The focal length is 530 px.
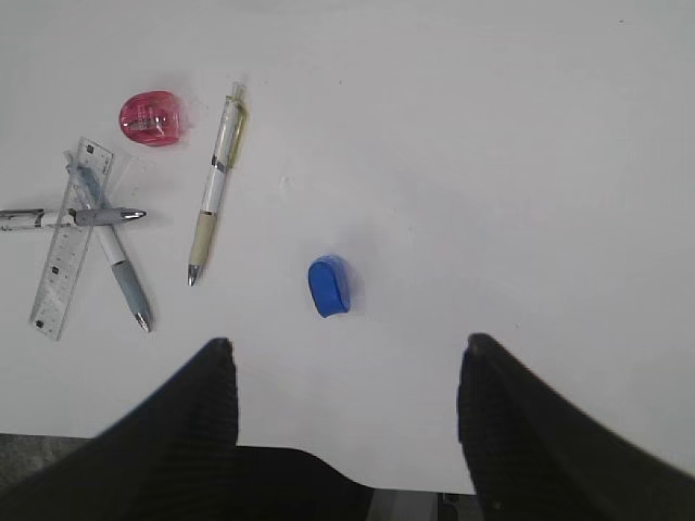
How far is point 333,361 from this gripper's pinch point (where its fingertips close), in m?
0.26

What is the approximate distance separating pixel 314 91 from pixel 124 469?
333 millimetres

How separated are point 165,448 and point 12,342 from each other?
42.4cm

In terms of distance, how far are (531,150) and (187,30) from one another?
10.19 inches

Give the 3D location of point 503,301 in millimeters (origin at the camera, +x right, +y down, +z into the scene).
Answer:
(102, 41, 353)

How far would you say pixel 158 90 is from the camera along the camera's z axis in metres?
0.38

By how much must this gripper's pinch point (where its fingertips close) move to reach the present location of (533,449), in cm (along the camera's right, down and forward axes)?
(2.8, 0.6, -4.2)

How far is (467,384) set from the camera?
0.11 metres

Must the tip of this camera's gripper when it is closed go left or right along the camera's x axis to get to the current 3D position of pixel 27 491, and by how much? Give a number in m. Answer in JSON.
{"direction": "left", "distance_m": 0.038}

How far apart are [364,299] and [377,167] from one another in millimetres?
92

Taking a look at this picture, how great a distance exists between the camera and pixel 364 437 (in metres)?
0.37

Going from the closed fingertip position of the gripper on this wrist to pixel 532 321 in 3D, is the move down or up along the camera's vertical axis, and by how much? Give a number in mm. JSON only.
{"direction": "down", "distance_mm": 28}

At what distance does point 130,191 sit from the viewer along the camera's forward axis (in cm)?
40.2

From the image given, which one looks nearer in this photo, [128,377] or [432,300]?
[432,300]

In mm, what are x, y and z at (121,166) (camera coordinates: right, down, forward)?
(-172, -55, 404)

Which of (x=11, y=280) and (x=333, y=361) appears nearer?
(x=333, y=361)

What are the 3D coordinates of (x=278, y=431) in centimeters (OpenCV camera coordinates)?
(-5.1, 13.7, 38.4)

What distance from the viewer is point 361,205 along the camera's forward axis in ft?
1.22

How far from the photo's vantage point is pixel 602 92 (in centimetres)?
34.0

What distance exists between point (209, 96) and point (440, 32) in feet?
0.56

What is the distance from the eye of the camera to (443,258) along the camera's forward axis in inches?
14.19

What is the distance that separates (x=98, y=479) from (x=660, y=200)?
354 millimetres

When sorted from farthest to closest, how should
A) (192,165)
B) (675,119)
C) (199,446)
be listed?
(192,165), (675,119), (199,446)

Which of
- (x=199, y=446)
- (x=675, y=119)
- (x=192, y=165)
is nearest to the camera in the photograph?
(x=199, y=446)

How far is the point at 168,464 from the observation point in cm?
7.9

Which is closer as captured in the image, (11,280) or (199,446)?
(199,446)

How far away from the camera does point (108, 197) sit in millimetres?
406
